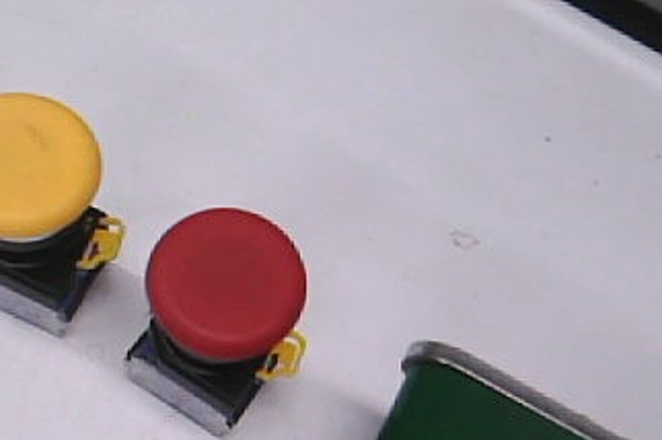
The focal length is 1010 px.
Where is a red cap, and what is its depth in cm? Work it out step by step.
Position in the image: (225, 276)
Opposite edges: (171, 229), (280, 338)
Apparent span = sqrt((280 - 171)^2 + (338 - 229)^2) = 154 px
Real span: about 3.8 cm
Distance = focal length * real span / apparent span = 1010 * 3.8 / 154 = 24.9 cm
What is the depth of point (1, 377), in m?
0.294
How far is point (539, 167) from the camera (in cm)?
36.2
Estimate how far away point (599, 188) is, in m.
0.364
